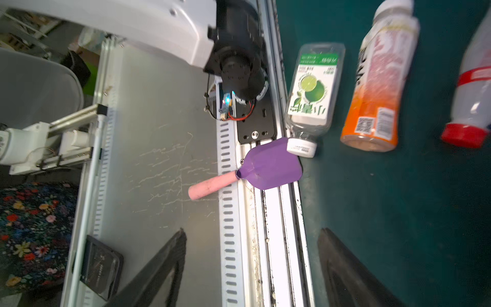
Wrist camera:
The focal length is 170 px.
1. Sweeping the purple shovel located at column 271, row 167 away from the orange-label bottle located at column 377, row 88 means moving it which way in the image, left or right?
left
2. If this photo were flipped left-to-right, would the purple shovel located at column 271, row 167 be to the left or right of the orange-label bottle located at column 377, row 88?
right
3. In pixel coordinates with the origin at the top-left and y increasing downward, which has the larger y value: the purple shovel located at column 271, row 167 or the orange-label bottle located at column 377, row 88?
the purple shovel
